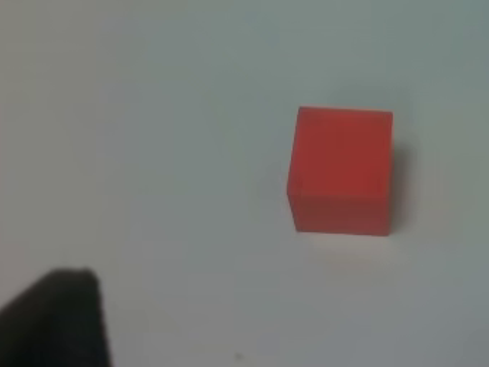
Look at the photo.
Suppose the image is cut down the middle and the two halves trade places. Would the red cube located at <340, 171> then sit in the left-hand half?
yes
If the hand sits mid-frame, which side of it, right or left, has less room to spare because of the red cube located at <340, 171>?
right
